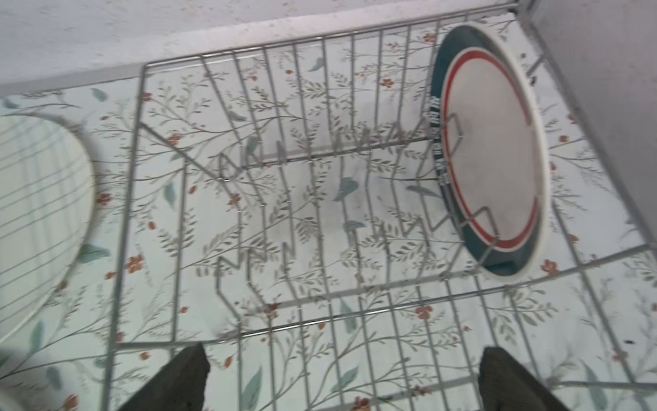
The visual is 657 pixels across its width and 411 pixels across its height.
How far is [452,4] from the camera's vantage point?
447 mm

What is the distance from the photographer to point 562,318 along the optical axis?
0.934 feet

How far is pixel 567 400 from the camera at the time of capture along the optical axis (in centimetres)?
26.4

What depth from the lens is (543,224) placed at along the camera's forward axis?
0.556 ft

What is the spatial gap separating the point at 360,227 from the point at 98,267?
0.862 feet

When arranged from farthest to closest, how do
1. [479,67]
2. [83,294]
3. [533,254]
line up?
[83,294] → [479,67] → [533,254]

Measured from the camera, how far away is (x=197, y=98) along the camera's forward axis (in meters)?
0.414

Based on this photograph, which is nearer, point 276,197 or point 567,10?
point 276,197

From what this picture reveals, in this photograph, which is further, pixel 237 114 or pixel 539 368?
pixel 237 114

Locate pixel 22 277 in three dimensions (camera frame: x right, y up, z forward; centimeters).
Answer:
(-29.7, -6.4, 33.1)

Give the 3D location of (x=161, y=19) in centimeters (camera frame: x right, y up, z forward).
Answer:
(-21.5, 22.6, 41.3)

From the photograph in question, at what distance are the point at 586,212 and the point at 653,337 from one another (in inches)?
4.44

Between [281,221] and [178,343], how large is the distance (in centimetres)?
13.9

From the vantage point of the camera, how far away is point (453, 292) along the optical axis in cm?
29.8

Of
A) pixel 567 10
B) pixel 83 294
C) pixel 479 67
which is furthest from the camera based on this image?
pixel 567 10

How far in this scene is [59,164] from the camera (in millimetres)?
369

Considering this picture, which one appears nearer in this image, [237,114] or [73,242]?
[73,242]

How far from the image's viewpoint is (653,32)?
303 mm

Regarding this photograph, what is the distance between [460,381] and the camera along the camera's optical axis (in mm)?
275

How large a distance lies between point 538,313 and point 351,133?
250 mm

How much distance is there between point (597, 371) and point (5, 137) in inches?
25.58

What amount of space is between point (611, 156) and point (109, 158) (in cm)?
60.4

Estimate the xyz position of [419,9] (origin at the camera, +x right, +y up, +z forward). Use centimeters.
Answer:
(13.4, 26.9, 44.8)
